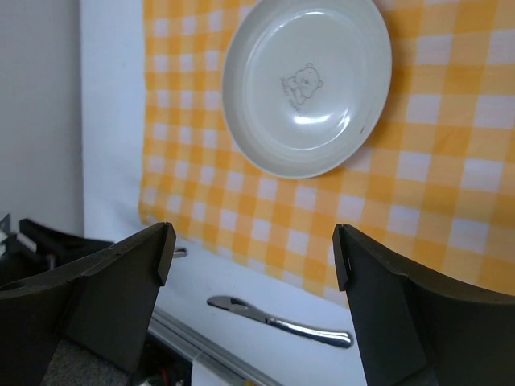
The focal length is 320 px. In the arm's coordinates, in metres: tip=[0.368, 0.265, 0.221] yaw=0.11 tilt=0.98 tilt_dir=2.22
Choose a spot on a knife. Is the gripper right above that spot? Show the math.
Knife: pixel (282, 322)
Spot straight below the gripper: (382, 199)
Offset right in the image: about -0.119 m
Offset up in the image: about -0.162 m
Image right, in the arm's axes = (cos(yaw), sin(yaw)) = (cos(0.11), sin(0.11)) = (0.994, 0.110)
Image up, in the arm's axes = (-sin(yaw), cos(yaw)) = (-0.110, 0.994)
Move = offset right * image right + offset up * image up = -0.119 * (0.994, 0.110) + (-0.162) * (-0.110, 0.994) = (-0.100, -0.174) m
Target = tip + move = (0.368, 0.265) + (-0.100, -0.174) = (0.268, 0.091) m
Distance to move = sqrt((-0.100)^2 + (-0.174)^2) = 0.201 m
Lined up (within 0.02 m)? 0.201 >= 0.02, so no
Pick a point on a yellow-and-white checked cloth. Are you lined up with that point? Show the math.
Yellow-and-white checked cloth: pixel (451, 185)
Spot straight below the gripper: (382, 199)
Offset right in the image: about 0.057 m
Offset up in the image: about 0.016 m
Image right, in the arm's axes = (cos(yaw), sin(yaw)) = (cos(0.11), sin(0.11)) = (0.994, 0.110)
Image up, in the arm's axes = (-sin(yaw), cos(yaw)) = (-0.110, 0.994)
Move = offset right * image right + offset up * image up = 0.057 * (0.994, 0.110) + 0.016 * (-0.110, 0.994) = (0.055, 0.022) m
Target = tip + move = (0.368, 0.265) + (0.055, 0.022) = (0.423, 0.287) m
Distance to move = sqrt(0.055^2 + 0.022^2) = 0.059 m
Lined up (within 0.02 m)? 0.059 >= 0.02, so no
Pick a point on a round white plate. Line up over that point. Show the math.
Round white plate: pixel (306, 84)
Spot straight below the gripper: (382, 199)
Offset right in the image: about -0.080 m
Offset up in the image: about 0.119 m
Image right, in the arm's axes = (cos(yaw), sin(yaw)) = (cos(0.11), sin(0.11)) = (0.994, 0.110)
Image up, in the arm's axes = (-sin(yaw), cos(yaw)) = (-0.110, 0.994)
Move = offset right * image right + offset up * image up = -0.080 * (0.994, 0.110) + 0.119 * (-0.110, 0.994) = (-0.093, 0.109) m
Target = tip + move = (0.368, 0.265) + (-0.093, 0.109) = (0.275, 0.374) m
Distance to move = sqrt((-0.093)^2 + 0.109^2) = 0.143 m
Already lined up (within 0.02 m)? 0.143 >= 0.02, so no
